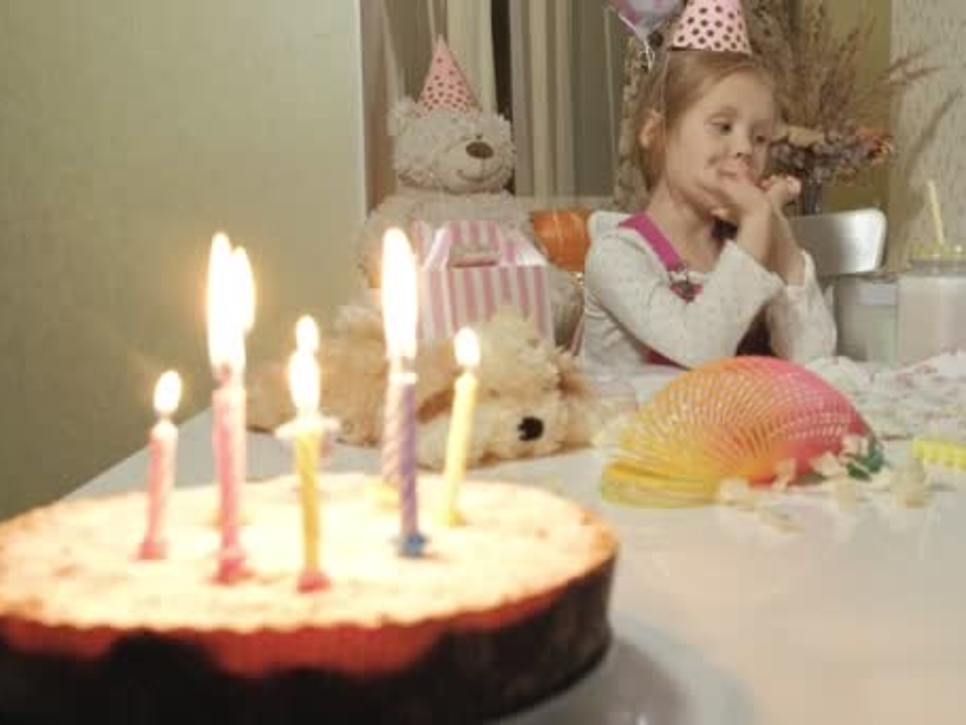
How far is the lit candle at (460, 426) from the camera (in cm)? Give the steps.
Edges: (468, 326), (452, 525)
Physical span ≈ 7.4 cm
Span in the image = sqrt((468 - 452)^2 + (525 - 326)^2) = 200 px
Focal length ≈ 1240 px
Depth = focal length * physical span / span in the image = 1240 * 7.4 / 200 = 45.9 cm
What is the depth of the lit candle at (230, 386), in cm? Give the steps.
Edges: (230, 239), (230, 582)
Physical span ≈ 11.4 cm
Span in the image = 582 - 239 = 343 px
Depth = focal length * physical span / span in the image = 1240 * 11.4 / 343 = 41.2 cm
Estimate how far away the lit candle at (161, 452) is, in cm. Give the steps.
Edges: (169, 369), (151, 559)
Physical span ≈ 6.5 cm
Span in the image = sqrt((169 - 151)^2 + (559 - 369)^2) = 191 px
Depth = focal length * physical span / span in the image = 1240 * 6.5 / 191 = 42.2 cm
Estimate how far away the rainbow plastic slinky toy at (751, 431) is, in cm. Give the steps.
Edges: (599, 487), (857, 408)
Physical span ≈ 17.3 cm
Span in the image = sqrt((857 - 599)^2 + (487 - 408)^2) = 270 px
Depth = focal length * physical span / span in the image = 1240 * 17.3 / 270 = 79.5 cm
